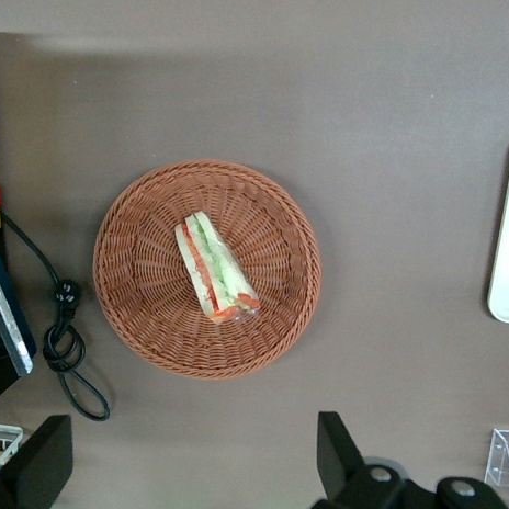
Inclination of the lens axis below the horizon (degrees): 77
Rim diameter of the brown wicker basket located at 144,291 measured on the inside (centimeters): 27.4
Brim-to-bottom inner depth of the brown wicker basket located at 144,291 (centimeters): 4.2
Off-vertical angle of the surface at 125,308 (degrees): 35
